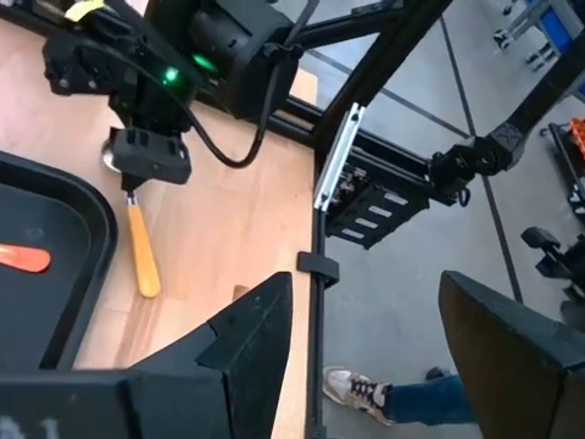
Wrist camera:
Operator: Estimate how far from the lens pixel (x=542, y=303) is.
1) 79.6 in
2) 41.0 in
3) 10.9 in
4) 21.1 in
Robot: 1
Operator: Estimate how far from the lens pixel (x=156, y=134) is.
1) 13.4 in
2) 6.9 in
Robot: 1
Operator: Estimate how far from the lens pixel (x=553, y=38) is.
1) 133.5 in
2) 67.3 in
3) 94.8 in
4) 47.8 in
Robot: 1
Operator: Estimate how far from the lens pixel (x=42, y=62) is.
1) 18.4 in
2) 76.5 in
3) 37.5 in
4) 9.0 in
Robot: 1
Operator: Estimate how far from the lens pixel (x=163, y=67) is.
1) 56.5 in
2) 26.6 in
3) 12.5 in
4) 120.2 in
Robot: 3
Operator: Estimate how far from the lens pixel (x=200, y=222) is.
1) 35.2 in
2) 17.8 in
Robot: 2
